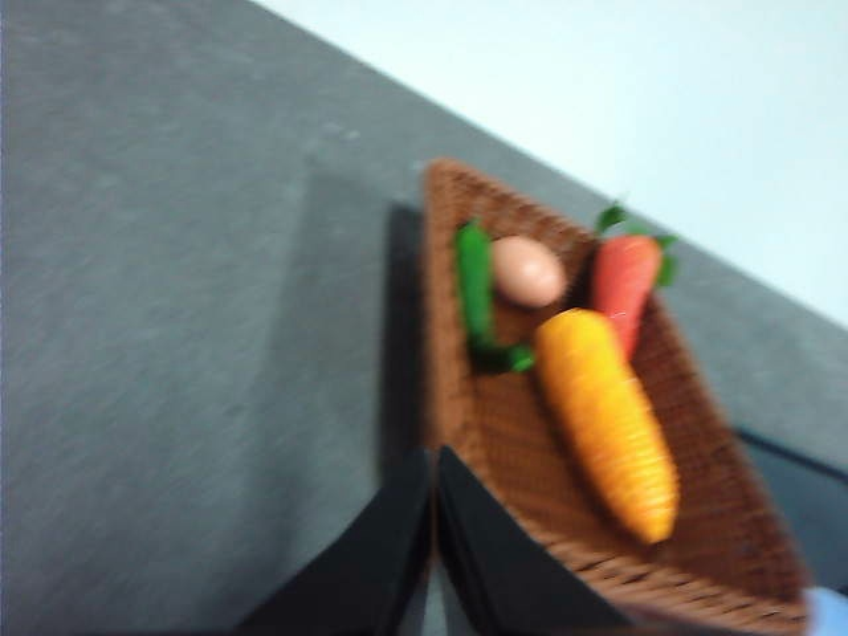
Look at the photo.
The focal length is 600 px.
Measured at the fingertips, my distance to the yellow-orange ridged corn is 21.3 cm.
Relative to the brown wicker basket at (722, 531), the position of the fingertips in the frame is higher.
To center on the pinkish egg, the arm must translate right.
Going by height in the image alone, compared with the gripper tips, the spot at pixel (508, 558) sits lower.
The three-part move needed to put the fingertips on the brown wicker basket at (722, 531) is 14.6 cm to the right, 13.8 cm down and 14.5 cm forward.
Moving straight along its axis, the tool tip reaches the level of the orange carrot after 29.6 cm.
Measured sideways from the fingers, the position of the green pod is 2.5 cm to the right.
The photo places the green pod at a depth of 36.8 cm.
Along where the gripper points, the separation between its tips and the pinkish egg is 28.4 cm.
